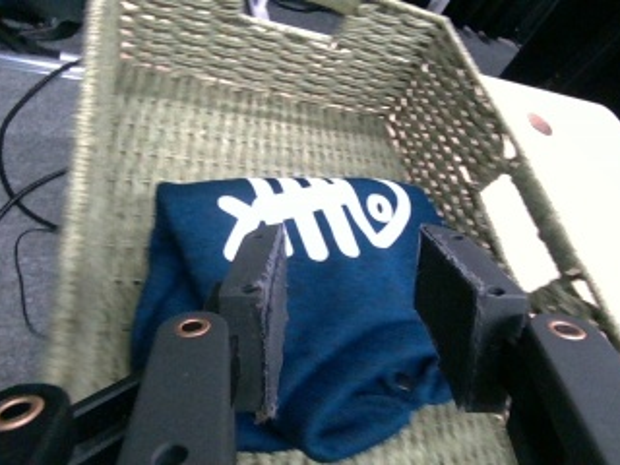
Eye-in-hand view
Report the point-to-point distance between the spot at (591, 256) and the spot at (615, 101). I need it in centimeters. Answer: about 138.5 centimetres
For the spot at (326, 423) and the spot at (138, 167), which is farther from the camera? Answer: the spot at (138, 167)
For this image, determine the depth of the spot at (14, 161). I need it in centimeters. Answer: about 93.7 centimetres
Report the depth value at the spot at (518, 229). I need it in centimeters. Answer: about 43.7 centimetres
